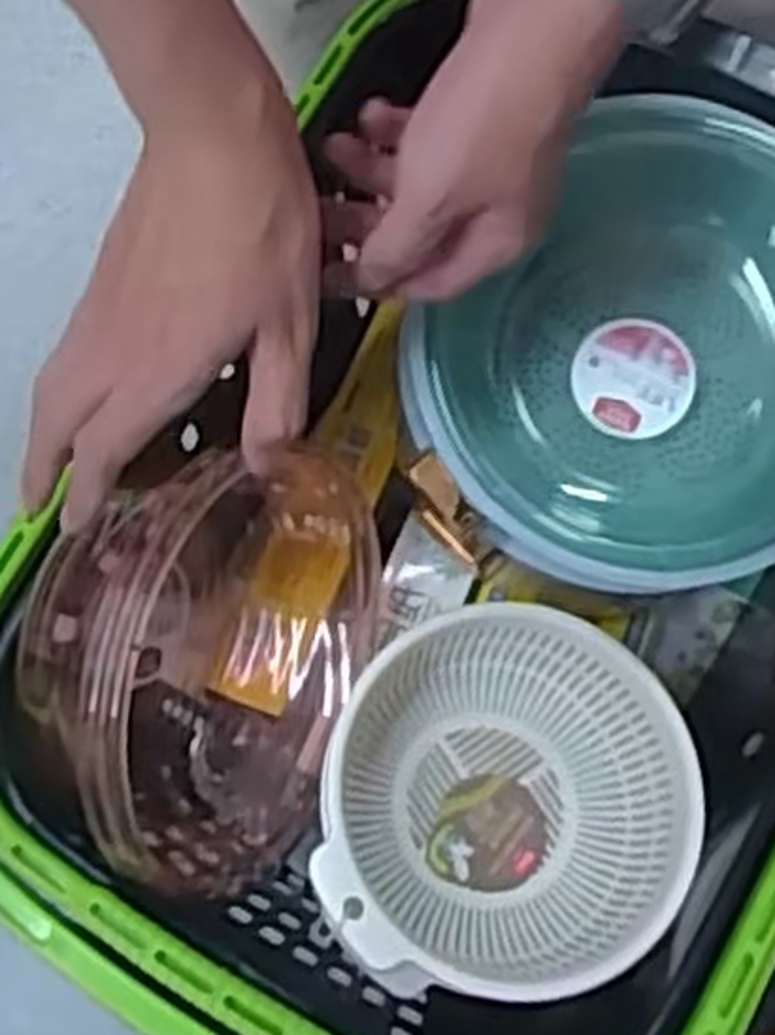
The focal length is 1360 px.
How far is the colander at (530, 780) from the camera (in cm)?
62.9
